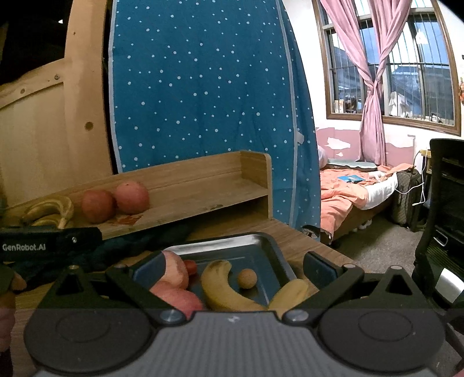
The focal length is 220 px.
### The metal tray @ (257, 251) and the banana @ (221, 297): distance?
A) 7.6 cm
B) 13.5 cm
B

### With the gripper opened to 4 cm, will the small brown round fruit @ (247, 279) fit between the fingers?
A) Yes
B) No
A

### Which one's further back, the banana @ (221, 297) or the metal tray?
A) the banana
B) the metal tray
B

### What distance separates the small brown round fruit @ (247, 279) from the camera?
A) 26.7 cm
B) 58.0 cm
A

